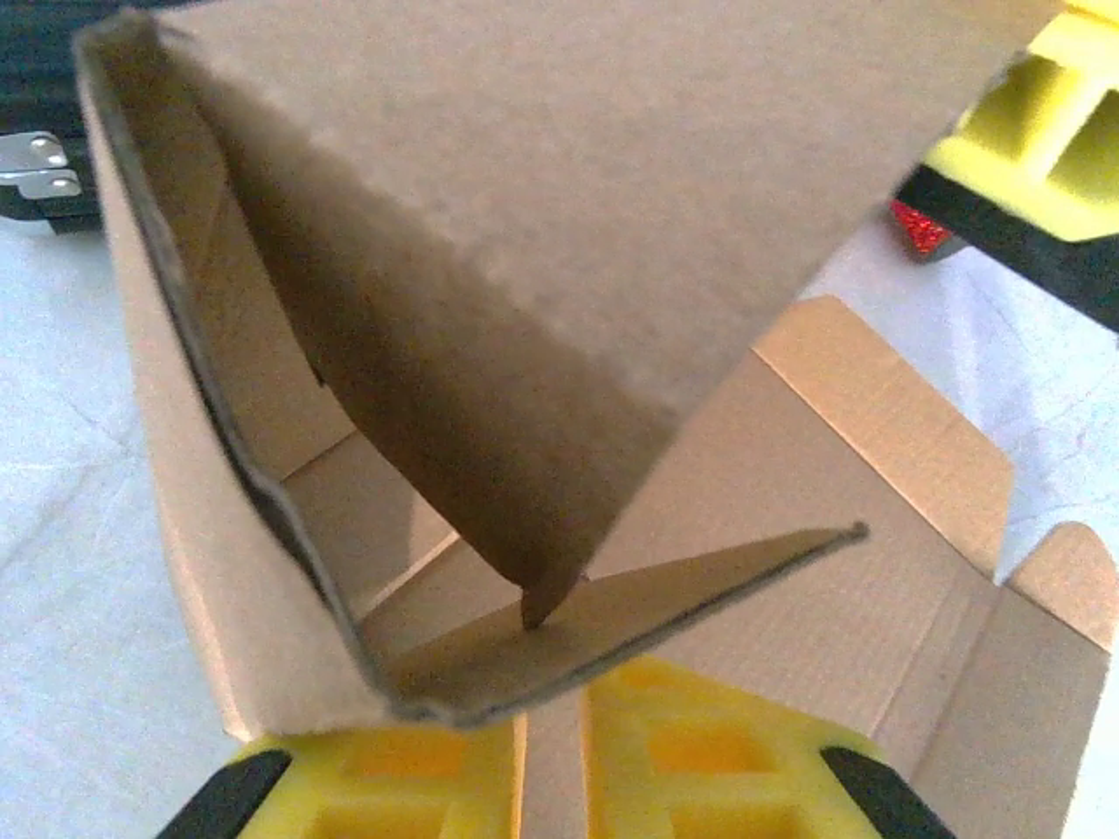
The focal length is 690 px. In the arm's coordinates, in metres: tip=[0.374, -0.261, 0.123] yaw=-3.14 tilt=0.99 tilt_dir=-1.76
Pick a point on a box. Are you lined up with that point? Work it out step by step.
Box: at (527, 229)
Going straight down, the gripper lands at: (448, 738)
Gap right in the image ≈ -0.021 m (as if seen from straight overhead; perspective puts the point's pixel right of the landing spot)
Gap up in the image ≈ 0.012 m
Image right, in the arm's axes = (cos(yaw), sin(yaw)) = (cos(-3.14), sin(-3.14)) = (-1.000, -0.002)
Image up, in the arm's axes = (-sin(yaw), cos(yaw)) = (0.002, -1.000)
Move = gap right × image right + gap up × image up = -0.021 × (-1.000, -0.002) + 0.012 × (0.002, -1.000) = (0.021, -0.012) m
Goal = tip + move = (0.374, -0.261) + (0.021, -0.012) = (0.395, -0.273) m
Length of the move = √(0.021² + (-0.012)²) = 0.024 m
Lined up (within 0.02 m)? 0.024 ≥ 0.02, so no
